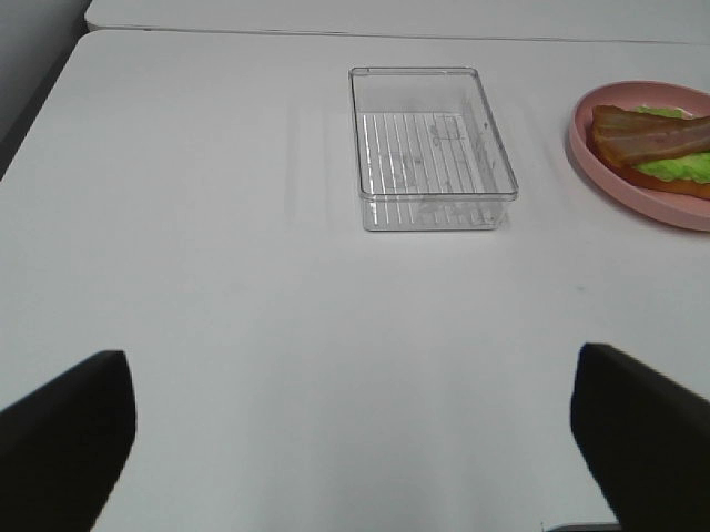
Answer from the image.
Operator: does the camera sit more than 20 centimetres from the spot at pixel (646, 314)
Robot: Yes
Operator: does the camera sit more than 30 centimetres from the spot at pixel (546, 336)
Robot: Yes
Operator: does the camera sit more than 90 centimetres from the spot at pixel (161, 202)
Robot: No
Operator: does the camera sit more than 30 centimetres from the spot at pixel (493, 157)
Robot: Yes
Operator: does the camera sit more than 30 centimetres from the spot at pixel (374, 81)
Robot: Yes
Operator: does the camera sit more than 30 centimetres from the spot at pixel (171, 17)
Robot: Yes
